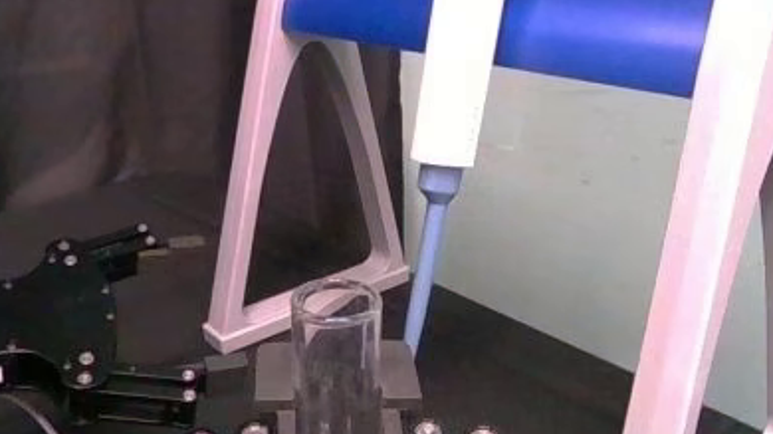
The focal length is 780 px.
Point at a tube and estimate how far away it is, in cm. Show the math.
Position in the image: (339, 345)
Endpoints: (295, 403), (380, 402)
Apparent size = sqrt((380 - 295)**2 + (403 - 402)**2) = 85 px
Physical size ~ 1.6 cm
Depth = focal length * physical size / apparent size = 780 * 1.6 / 85 = 14.7 cm
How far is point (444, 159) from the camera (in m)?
0.338
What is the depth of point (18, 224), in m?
0.728
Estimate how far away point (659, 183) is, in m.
0.740
